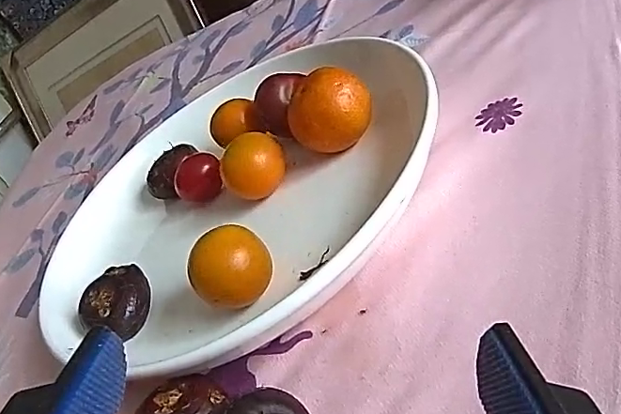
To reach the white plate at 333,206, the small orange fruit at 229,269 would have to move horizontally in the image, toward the right.
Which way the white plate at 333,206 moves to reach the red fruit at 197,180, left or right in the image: left.
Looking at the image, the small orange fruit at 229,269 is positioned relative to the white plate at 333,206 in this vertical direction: down.
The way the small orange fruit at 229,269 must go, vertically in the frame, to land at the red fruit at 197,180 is up.
